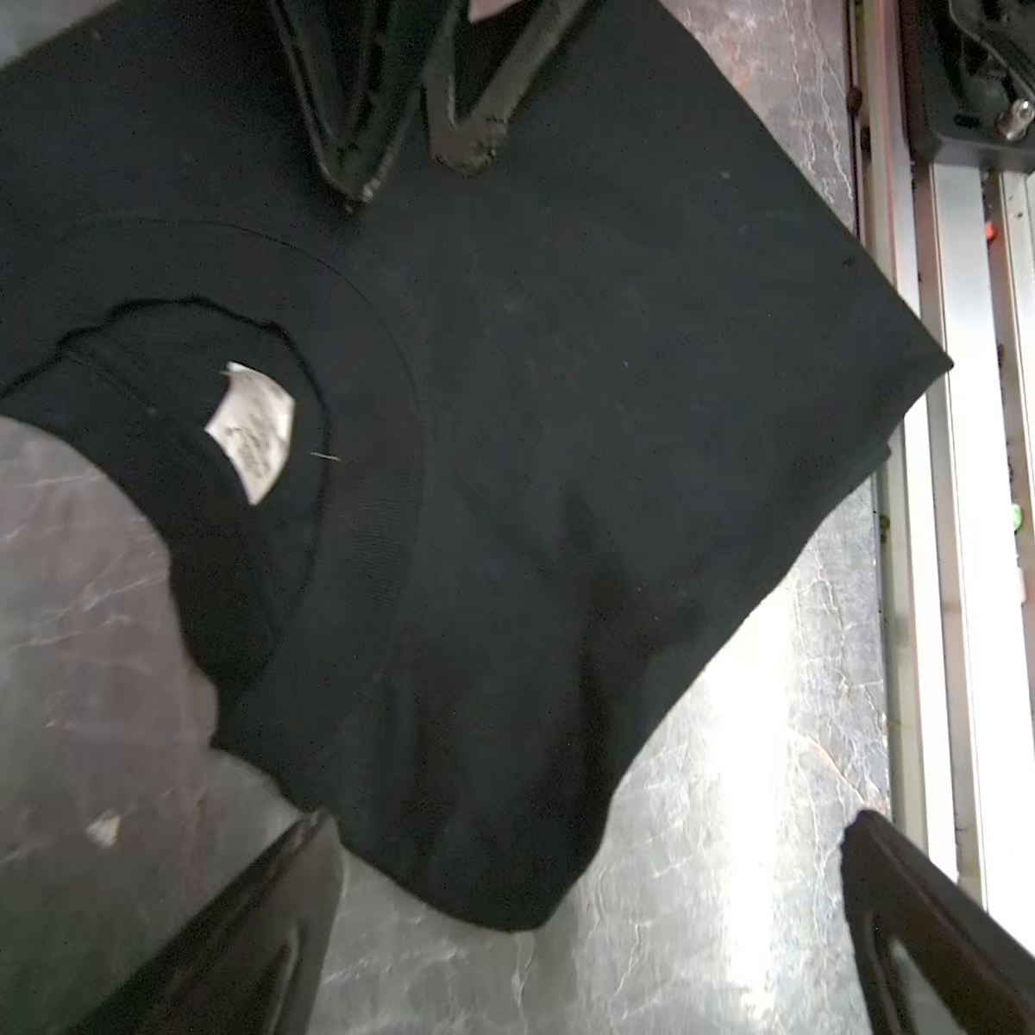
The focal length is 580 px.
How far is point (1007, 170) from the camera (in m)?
0.237
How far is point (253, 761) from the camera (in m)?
0.169
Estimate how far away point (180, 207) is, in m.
0.200
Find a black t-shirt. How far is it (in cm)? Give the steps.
Location: (481, 425)
Endpoints: (171, 577), (750, 112)
Apparent size = sqrt((750 - 171)^2 + (577 - 112)^2) = 743 px
Actual size ≈ 26.1 cm
Depth = focal length * actual size / apparent size = 580 * 26.1 / 743 = 20.4 cm
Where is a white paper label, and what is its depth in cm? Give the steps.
Location: (251, 425)
Endpoints: (208, 421), (289, 449)
Apparent size = sqrt((289 - 208)^2 + (449 - 421)^2) = 86 px
Actual size ≈ 2.6 cm
Depth = focal length * actual size / apparent size = 580 * 2.6 / 86 = 17.5 cm
